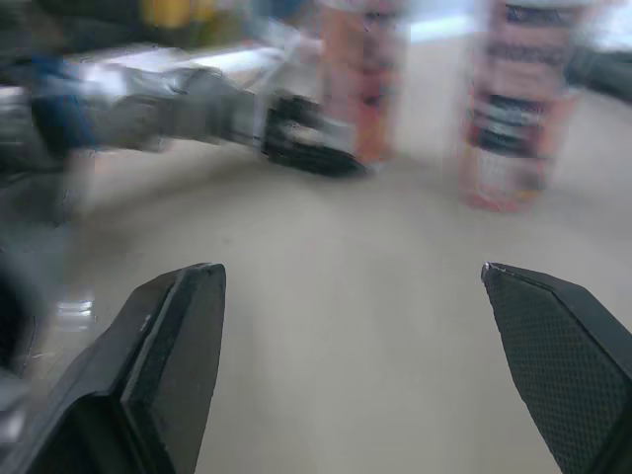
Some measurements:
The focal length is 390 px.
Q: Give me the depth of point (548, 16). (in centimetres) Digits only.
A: 21
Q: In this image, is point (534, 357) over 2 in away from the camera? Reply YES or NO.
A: YES
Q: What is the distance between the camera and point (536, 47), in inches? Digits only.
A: 9
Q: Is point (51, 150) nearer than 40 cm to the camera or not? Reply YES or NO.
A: YES
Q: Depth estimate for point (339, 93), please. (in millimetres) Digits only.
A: 310
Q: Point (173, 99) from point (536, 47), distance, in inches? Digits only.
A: 10
